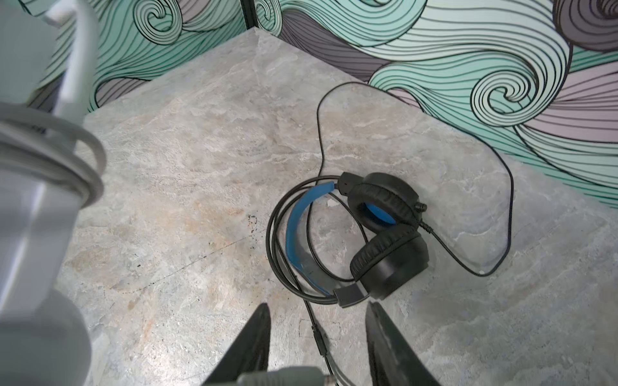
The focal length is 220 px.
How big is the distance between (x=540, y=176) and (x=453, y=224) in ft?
0.712

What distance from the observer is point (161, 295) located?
0.311 meters

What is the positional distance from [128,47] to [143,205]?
16.29 inches

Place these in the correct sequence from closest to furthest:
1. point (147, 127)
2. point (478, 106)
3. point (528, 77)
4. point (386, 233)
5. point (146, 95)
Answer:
point (386, 233) < point (528, 77) < point (478, 106) < point (147, 127) < point (146, 95)

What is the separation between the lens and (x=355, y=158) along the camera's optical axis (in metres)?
0.435

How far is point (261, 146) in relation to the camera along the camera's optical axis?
1.478 feet

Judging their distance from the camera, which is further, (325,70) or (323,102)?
(325,70)

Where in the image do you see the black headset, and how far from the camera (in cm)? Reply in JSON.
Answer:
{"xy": [384, 234], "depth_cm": 25.3}

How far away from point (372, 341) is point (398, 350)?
24 millimetres

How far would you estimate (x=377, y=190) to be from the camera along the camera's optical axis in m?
0.288

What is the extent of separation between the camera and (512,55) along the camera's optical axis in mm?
367

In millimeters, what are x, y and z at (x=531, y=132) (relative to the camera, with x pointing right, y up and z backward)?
(404, 102, -410)

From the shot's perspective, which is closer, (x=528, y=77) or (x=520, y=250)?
(x=520, y=250)

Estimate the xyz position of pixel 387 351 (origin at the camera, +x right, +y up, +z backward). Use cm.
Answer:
(2.5, -5.4, -7.8)

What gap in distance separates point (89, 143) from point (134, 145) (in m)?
0.484

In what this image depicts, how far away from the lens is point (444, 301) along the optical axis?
1.012 ft

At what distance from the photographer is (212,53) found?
619 millimetres

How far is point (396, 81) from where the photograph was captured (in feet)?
1.726
